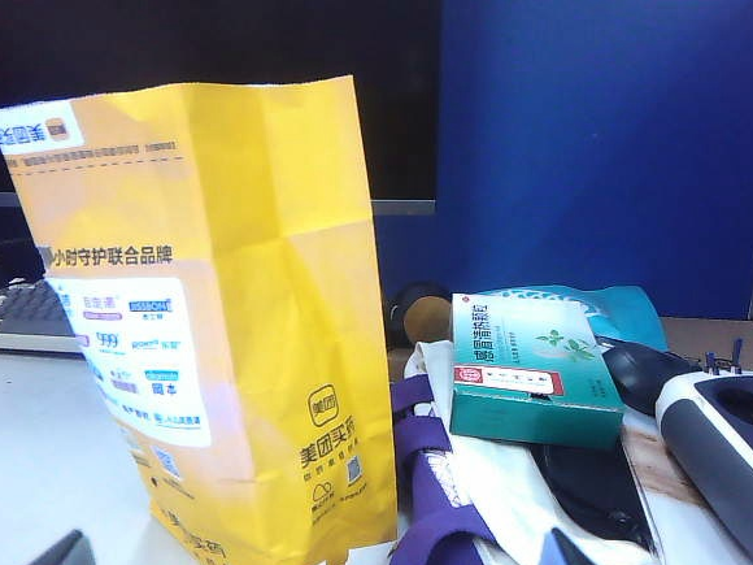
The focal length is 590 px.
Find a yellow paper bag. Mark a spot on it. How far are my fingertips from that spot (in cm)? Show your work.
Where the fingertips would meet: pixel (318, 538), depth ≈ 9.6 cm
Yellow paper bag: pixel (200, 213), depth ≈ 25.1 cm
Ahead = object depth - fingertip depth = 25.1 - 9.6 = 15.5 cm
Right of the fingertips ≈ -6.4 cm
Down from the fingertips ≈ -7.7 cm
Straight-line distance = √(ahead² + right² + down²) = √(15.5² + (-6.4)² + (-7.7)²) = 18.5 cm
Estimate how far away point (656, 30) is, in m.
0.604
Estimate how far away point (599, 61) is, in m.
0.622
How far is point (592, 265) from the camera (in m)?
0.706
